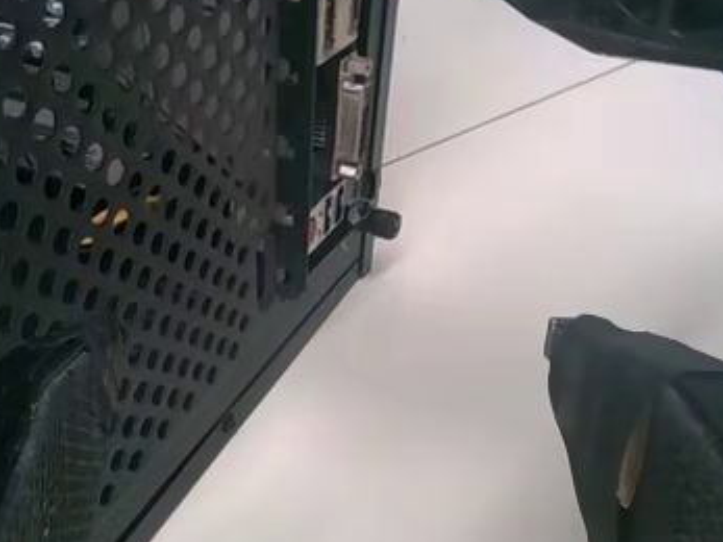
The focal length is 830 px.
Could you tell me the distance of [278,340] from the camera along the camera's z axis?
235 mm

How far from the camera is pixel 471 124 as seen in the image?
386mm

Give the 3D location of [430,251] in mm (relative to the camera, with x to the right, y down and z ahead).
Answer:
(24, -7, 304)

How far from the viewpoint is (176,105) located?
153 millimetres

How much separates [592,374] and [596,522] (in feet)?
0.052

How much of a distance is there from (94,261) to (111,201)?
0.011 m

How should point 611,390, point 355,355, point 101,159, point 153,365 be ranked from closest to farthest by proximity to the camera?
point 611,390 → point 101,159 → point 153,365 → point 355,355

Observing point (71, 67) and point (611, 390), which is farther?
point (71, 67)

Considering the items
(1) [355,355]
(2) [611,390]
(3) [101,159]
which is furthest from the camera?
(1) [355,355]

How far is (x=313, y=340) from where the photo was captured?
0.259 m

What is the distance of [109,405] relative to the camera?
0.105 metres

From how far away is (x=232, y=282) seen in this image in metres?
0.198

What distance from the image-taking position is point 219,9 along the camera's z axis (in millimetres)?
157

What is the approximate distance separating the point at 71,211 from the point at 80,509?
0.060 metres

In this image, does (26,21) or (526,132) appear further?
(526,132)

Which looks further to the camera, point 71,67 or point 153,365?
point 153,365

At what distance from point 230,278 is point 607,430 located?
0.406 ft

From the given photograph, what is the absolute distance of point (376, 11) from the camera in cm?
23.1

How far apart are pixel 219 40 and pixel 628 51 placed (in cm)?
7.5

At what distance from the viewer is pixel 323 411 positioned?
0.235 m

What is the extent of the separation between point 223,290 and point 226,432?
46 millimetres

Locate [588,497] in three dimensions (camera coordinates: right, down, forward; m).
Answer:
(0.025, 0.025, 0.093)

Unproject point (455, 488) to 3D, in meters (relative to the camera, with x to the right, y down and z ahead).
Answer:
(0.024, 0.056, 0.215)
